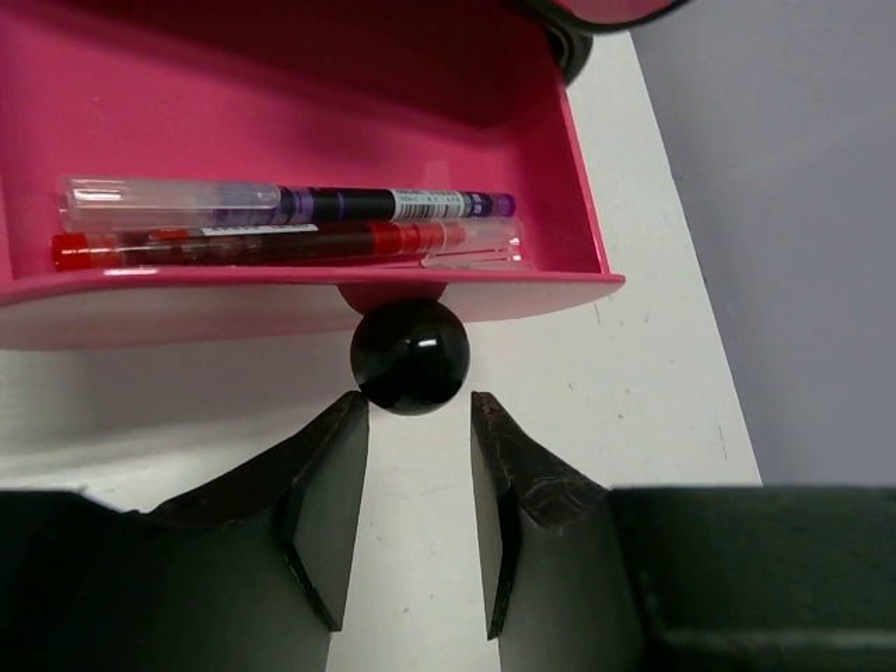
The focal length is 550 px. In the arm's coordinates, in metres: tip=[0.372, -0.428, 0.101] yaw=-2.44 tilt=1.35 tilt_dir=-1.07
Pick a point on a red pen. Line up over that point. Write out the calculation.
Red pen: at (280, 245)
Spot straight below the gripper: (417, 403)
Offset right in the image ~ -0.044 m
Offset up in the image ~ 0.031 m
Image right, in the arm's axes = (cos(yaw), sin(yaw)) = (cos(-2.44), sin(-2.44)) = (-0.764, -0.645)
Image up, in the arm's axes = (-sin(yaw), cos(yaw)) = (0.645, -0.764)
Move = offset right * image right + offset up * image up = -0.044 * (-0.764, -0.645) + 0.031 * (0.645, -0.764) = (0.054, 0.005) m
Goal = tip + move = (0.372, -0.428) + (0.054, 0.005) = (0.426, -0.423) m
Length of the move = sqrt(0.054**2 + 0.005**2) = 0.054 m
Lined up before moving (within 0.02 m)? 0.054 >= 0.02, so no
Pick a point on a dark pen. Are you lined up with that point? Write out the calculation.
Dark pen: at (293, 206)
Spot straight below the gripper: (417, 403)
Offset right in the image ~ -0.044 m
Offset up in the image ~ 0.041 m
Image right, in the arm's axes = (cos(yaw), sin(yaw)) = (cos(-2.44), sin(-2.44)) = (-0.764, -0.645)
Image up, in the arm's axes = (-sin(yaw), cos(yaw)) = (0.645, -0.764)
Move = offset right * image right + offset up * image up = -0.044 * (-0.764, -0.645) + 0.041 * (0.645, -0.764) = (0.060, -0.003) m
Goal = tip + move = (0.372, -0.428) + (0.060, -0.003) = (0.432, -0.431) m
Length of the move = sqrt(0.060**2 + (-0.003)**2) = 0.060 m
Lined up (within 0.02 m)? 0.060 >= 0.02, so no
